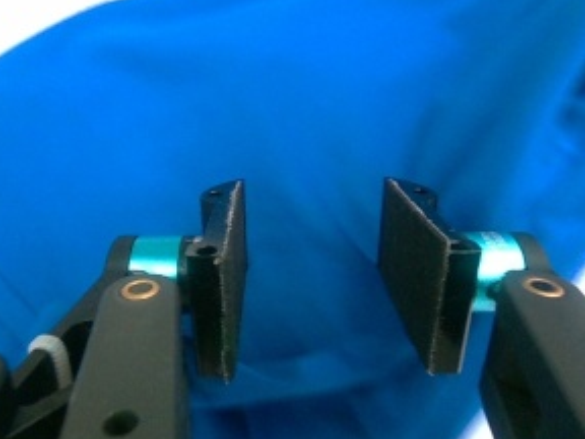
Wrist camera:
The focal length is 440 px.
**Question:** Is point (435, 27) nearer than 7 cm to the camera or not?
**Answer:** no

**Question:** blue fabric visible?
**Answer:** yes

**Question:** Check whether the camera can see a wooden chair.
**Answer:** no

